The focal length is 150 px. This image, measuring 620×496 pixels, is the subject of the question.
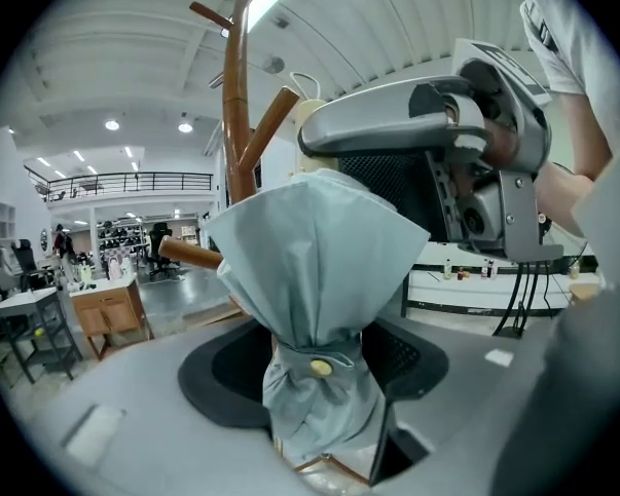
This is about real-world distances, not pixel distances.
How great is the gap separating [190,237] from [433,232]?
282.02 inches

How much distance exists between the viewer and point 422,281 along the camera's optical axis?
59.32 inches

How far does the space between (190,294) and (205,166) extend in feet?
19.116

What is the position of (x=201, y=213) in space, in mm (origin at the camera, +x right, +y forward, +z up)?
(-4517, 5603, 1409)

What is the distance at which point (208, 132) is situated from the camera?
424.8cm

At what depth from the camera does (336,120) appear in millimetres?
60

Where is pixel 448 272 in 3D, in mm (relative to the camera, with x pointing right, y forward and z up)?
(1482, 1314, -280)

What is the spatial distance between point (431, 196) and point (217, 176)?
22.882ft

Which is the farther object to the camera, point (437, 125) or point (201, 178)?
point (201, 178)

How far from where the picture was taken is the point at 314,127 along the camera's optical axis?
0.218 feet

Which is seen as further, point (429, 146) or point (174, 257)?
point (174, 257)

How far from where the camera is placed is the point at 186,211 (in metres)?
5.165

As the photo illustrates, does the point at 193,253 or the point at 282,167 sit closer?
the point at 193,253

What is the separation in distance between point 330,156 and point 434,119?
2.14 inches

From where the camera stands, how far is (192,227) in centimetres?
538.0

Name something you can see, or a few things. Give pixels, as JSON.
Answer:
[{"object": "bunched canopy", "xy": [318, 269]}]

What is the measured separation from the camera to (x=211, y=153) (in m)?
5.223

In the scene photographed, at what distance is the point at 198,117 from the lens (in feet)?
11.199
